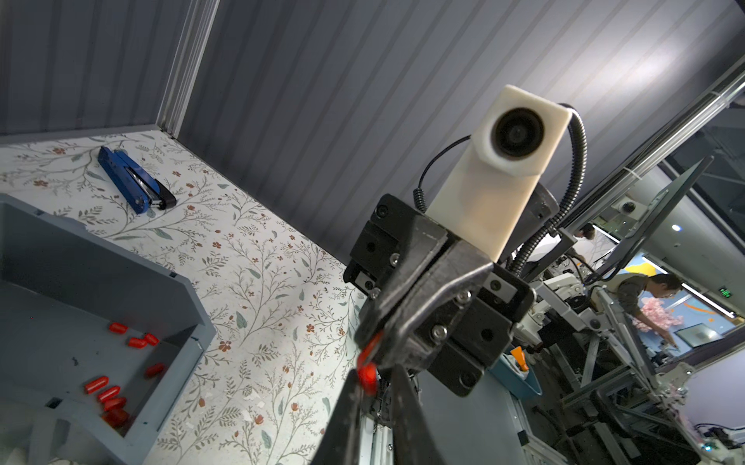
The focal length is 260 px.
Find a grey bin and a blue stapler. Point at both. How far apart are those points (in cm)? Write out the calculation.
Grey bin: at (76, 285), depth ~ 31.6 cm
Blue stapler: at (143, 191), depth ~ 48.7 cm
Offset across the image ~ 14.8 cm
Depth offset = 48.7 - 31.6 = 17.1 cm
Total distance = sqrt(offset across the image**2 + depth offset**2) = sqrt(14.8**2 + 17.1**2) = 22.6 cm
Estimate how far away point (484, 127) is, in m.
0.129
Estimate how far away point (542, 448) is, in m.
0.706
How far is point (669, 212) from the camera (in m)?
0.499
